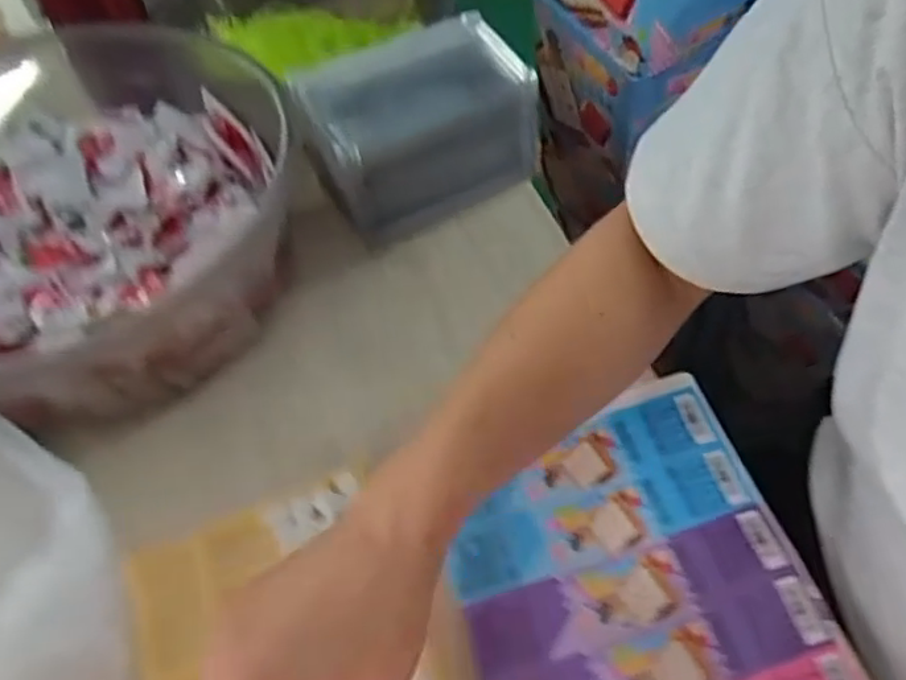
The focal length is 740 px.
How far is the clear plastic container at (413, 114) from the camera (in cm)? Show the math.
Endpoints: (314, 165), (536, 78)
True size: about 16.2 cm
Size in pixels = sqrt((536 - 314)^2 + (165 - 78)^2) = 238 px
Depth = focal length * true size / size in pixels = 740 * 16.2 / 238 = 50.4 cm
